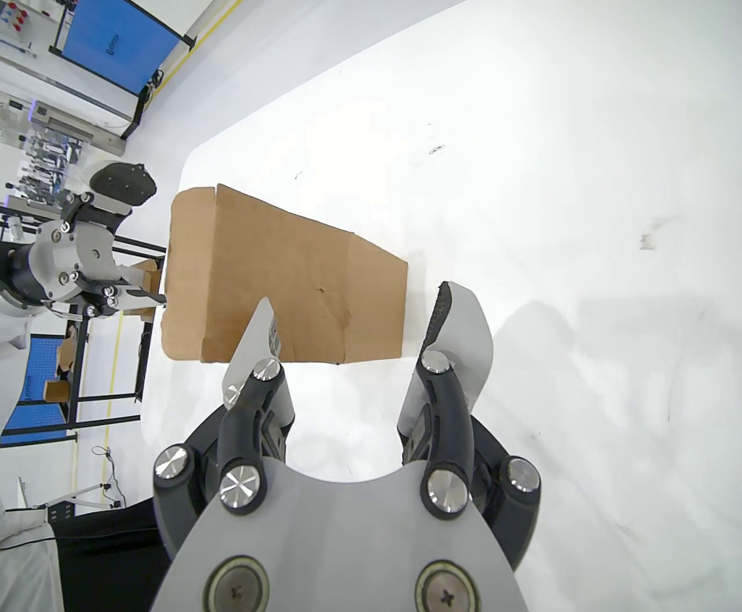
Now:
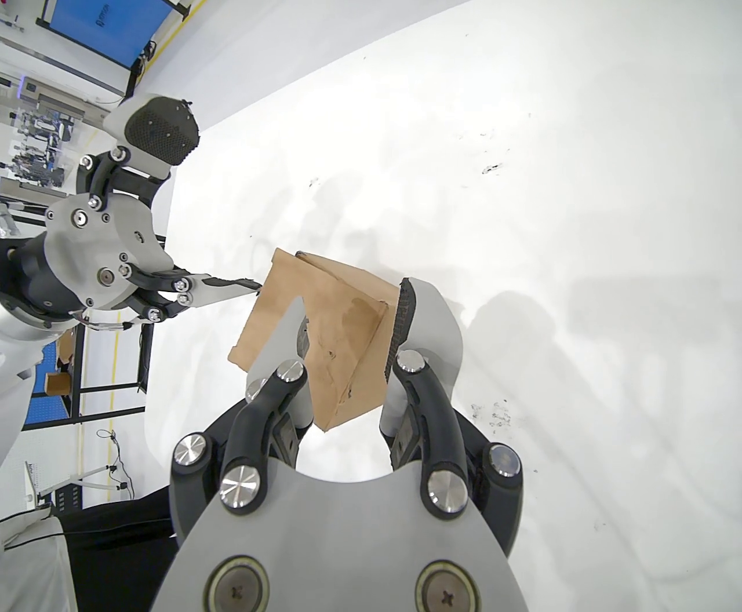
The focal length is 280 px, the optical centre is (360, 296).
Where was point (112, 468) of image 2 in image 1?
[106, 486]
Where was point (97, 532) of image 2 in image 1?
[89, 538]
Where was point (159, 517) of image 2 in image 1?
[149, 526]
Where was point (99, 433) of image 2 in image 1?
[94, 450]
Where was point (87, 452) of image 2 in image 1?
[82, 470]
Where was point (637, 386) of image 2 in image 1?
[559, 308]
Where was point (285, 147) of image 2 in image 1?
[275, 148]
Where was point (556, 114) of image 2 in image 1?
[487, 100]
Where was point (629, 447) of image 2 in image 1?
[557, 361]
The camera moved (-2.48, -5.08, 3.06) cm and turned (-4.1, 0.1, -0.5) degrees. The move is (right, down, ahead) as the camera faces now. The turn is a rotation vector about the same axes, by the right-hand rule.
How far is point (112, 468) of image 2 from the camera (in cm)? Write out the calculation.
Match in image 1: (106, 486)
Lens distortion: too large to triangulate
Depth: about 202.3 cm
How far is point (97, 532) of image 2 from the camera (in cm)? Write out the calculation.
Match in image 1: (89, 538)
Lens distortion: too large to triangulate
Depth: about 74.0 cm
